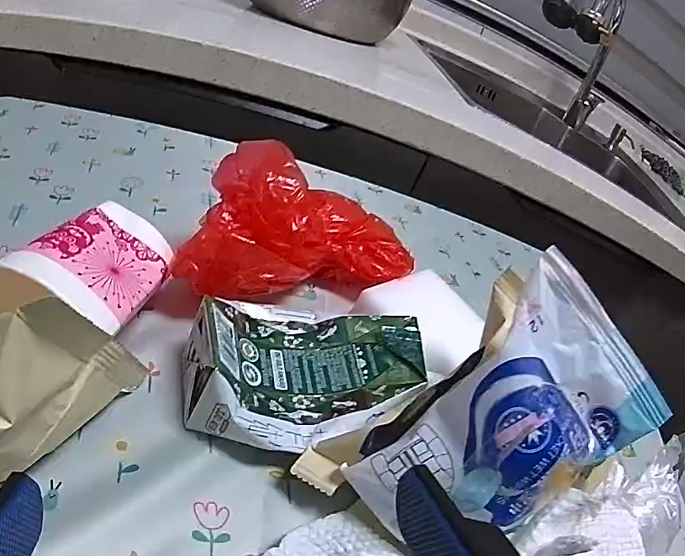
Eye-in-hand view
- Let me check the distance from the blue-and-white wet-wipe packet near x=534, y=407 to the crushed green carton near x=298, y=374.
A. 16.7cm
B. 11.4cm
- B.
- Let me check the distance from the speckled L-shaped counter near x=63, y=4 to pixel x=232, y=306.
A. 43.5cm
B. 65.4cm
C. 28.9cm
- A.
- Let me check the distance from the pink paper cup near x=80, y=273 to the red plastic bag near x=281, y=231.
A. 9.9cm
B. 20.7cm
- A.
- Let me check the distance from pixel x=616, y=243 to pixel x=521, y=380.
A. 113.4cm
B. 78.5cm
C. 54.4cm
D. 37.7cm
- C.
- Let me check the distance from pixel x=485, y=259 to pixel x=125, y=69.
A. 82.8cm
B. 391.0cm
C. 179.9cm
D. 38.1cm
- D.
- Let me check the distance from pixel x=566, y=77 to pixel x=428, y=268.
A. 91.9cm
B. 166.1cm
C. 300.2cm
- A.
